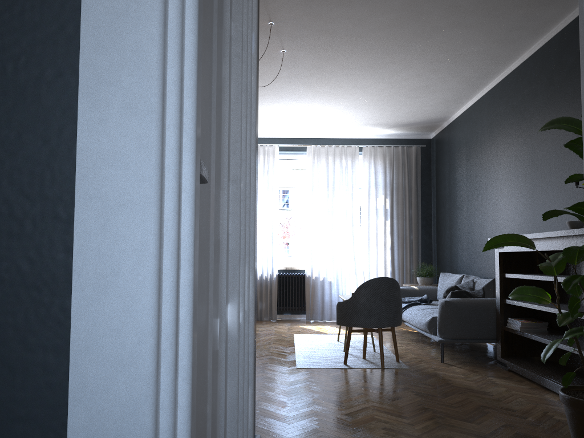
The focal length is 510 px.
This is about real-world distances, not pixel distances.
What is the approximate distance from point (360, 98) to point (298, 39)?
1901mm

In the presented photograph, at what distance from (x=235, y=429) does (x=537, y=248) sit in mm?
3257

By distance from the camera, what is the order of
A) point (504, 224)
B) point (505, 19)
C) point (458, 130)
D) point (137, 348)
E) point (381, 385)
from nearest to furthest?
1. point (137, 348)
2. point (381, 385)
3. point (505, 19)
4. point (504, 224)
5. point (458, 130)

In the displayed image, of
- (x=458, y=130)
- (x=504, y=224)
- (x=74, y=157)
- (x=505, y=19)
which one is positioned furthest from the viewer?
(x=458, y=130)

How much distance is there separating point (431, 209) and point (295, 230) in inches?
88.5

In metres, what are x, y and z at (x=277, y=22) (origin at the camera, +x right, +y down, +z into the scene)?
(-0.13, -1.76, 4.36)

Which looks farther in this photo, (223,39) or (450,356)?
(450,356)

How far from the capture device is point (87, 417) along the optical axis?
0.46 m

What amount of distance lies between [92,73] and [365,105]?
6482 millimetres

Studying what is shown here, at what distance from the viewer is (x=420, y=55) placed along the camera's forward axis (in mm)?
5047

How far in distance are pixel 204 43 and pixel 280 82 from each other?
489 centimetres

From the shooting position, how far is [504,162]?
5.49m

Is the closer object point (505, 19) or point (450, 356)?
point (505, 19)

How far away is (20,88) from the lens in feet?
1.65

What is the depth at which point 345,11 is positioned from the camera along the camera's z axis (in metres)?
4.16

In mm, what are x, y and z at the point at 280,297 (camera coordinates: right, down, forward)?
(-187, 1137, 8107)

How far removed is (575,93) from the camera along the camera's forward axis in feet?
13.5

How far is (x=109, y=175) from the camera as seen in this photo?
0.47 m

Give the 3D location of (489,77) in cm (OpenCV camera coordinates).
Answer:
(220, -167, 564)

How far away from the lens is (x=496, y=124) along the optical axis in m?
5.70

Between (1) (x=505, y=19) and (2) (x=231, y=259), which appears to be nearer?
(2) (x=231, y=259)

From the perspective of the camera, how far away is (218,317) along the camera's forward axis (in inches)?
51.8

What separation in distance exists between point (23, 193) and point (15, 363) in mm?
164
